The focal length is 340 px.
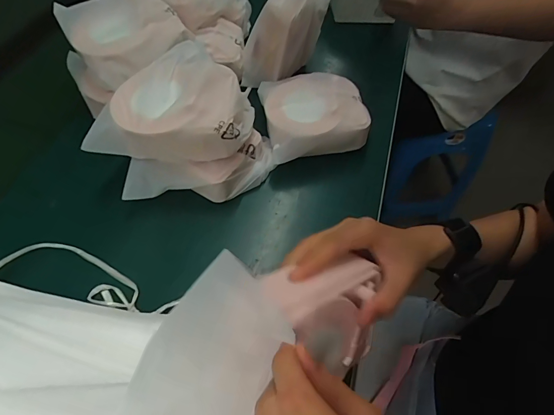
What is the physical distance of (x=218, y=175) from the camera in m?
0.390

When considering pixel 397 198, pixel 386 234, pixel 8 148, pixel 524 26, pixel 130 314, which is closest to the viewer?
pixel 386 234

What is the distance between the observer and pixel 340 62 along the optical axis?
0.651m

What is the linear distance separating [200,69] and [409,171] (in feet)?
2.741

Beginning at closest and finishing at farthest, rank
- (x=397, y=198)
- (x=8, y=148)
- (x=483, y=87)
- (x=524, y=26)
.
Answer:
1. (x=8, y=148)
2. (x=524, y=26)
3. (x=483, y=87)
4. (x=397, y=198)

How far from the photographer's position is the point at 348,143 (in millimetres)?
450

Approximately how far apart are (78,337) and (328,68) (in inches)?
21.83

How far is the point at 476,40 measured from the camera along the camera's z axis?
2.196ft

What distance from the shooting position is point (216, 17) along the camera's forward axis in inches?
20.08

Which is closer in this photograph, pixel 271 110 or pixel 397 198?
pixel 271 110

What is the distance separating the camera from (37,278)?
0.355 metres

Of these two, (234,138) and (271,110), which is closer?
(234,138)

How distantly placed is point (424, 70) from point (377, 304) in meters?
0.687

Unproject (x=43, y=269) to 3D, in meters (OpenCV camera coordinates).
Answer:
(-0.247, 0.066, 0.359)

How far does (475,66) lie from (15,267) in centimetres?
86.0

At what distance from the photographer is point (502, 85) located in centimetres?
75.3

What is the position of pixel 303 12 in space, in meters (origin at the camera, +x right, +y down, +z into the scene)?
(0.034, -0.247, 0.429)

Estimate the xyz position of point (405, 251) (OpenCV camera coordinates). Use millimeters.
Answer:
(111, 38, 293)

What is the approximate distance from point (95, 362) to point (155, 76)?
29.4cm

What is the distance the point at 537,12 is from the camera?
0.574 meters

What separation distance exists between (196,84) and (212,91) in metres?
0.021

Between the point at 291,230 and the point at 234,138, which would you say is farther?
the point at 291,230

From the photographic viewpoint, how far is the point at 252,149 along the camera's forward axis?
0.412 meters
